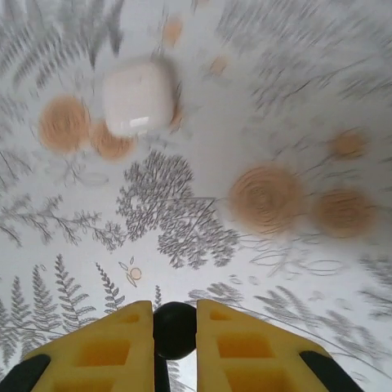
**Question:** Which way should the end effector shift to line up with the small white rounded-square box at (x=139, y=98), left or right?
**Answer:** left

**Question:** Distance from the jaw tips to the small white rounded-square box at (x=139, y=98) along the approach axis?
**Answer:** 13.0 centimeters

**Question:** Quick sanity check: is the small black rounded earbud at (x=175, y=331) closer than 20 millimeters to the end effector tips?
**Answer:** yes

